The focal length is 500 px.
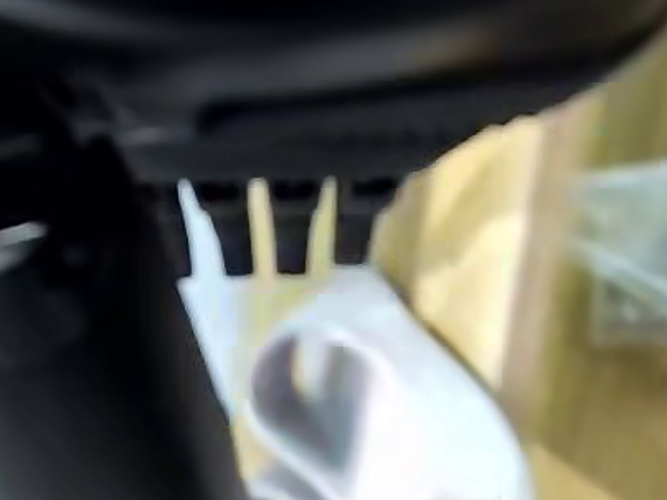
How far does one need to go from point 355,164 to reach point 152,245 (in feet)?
0.10

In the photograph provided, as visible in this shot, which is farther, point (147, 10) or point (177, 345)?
point (177, 345)

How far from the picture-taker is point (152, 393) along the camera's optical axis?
6.5cm

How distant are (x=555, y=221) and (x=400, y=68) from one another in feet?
0.48

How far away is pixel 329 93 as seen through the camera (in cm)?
5.7

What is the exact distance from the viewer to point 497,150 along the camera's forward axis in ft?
0.61

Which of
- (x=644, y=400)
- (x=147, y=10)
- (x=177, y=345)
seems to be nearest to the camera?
(x=147, y=10)

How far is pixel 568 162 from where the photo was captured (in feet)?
0.60

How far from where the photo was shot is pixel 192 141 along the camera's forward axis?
63 millimetres

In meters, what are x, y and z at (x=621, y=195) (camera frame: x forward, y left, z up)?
(0.348, -0.187, 0.034)

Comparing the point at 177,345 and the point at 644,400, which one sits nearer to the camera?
the point at 177,345

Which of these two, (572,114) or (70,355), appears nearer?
(70,355)

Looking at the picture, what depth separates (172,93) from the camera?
5.5cm

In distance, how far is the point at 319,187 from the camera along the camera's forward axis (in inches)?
4.35

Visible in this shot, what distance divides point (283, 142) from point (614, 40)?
0.126 ft

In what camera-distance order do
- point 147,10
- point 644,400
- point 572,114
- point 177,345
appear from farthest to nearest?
point 644,400 > point 572,114 > point 177,345 > point 147,10

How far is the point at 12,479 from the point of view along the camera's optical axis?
2.39 inches

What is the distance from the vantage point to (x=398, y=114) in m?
0.06

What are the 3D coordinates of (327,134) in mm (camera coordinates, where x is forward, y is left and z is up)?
(65, 1, 15)

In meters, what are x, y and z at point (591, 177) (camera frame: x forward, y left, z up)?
(0.367, -0.177, 0.049)

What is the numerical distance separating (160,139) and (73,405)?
35 mm

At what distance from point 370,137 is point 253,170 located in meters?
0.02
